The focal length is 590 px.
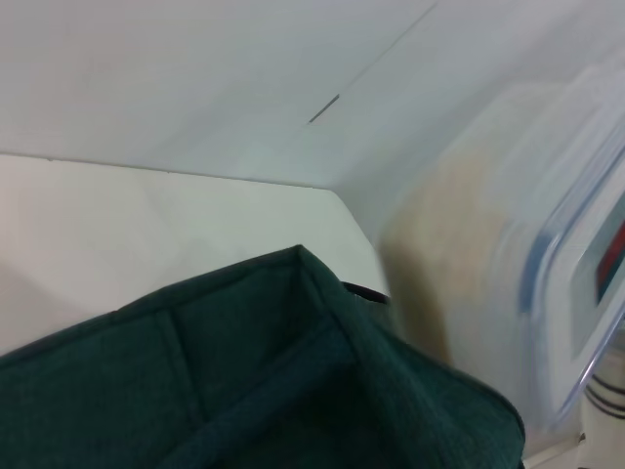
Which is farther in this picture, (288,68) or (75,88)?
(288,68)

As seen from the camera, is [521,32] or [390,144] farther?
[390,144]

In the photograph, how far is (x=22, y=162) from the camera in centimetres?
42.6

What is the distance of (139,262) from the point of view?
0.453 meters

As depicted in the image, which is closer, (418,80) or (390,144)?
(418,80)

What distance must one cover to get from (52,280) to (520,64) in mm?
663

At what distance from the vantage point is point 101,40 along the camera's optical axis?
14.55 inches

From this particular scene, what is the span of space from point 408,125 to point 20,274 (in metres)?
0.547

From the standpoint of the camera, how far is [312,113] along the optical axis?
0.610m

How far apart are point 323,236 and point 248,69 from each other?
30.8 centimetres

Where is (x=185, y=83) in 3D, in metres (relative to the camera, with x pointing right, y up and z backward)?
(-0.092, 0.116, -0.453)

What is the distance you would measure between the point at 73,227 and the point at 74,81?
0.331ft

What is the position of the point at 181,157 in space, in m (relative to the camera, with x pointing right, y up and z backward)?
(-0.116, 0.073, -0.550)

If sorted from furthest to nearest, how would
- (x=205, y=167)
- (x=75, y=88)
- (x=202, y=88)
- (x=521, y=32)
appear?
(x=521, y=32)
(x=205, y=167)
(x=202, y=88)
(x=75, y=88)

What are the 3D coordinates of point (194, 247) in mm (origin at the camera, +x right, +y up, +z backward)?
(-98, -9, -521)

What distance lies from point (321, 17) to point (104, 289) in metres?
0.262

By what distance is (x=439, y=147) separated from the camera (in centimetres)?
94.4

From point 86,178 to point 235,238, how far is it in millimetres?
162

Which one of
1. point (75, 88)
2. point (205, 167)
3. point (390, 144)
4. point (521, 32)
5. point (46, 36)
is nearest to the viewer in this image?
point (46, 36)

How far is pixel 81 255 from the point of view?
1.354 feet

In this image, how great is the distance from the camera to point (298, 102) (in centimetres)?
57.2

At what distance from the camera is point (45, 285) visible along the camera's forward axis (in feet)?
1.227

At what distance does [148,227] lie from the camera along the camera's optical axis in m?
0.489
